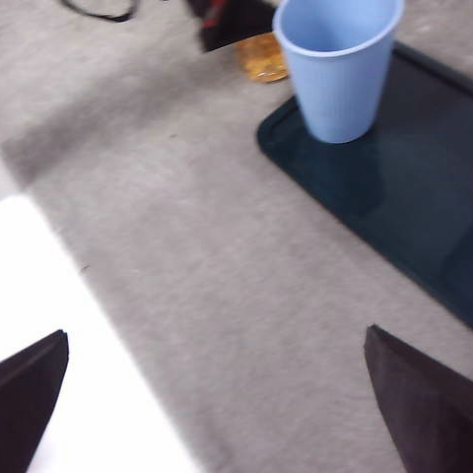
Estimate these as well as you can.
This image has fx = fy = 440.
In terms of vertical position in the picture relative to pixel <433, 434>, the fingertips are further up.
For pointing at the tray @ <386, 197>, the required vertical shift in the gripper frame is down.
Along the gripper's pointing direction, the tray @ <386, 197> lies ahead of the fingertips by 23 centimetres.
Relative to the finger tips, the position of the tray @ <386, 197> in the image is higher.
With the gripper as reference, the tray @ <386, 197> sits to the right.
